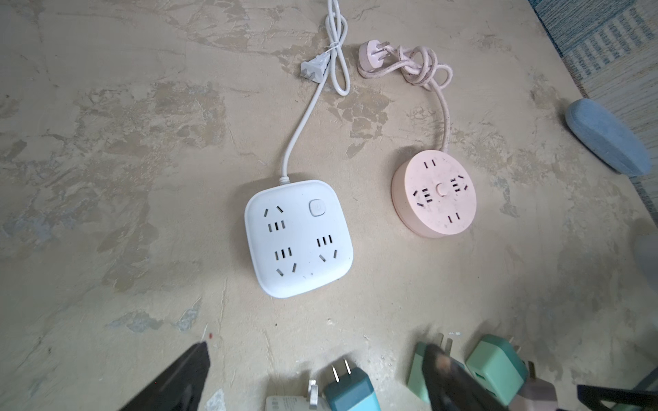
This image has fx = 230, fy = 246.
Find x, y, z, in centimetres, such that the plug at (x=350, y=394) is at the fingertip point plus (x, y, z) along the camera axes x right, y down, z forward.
3.1, 10.8, 10.5
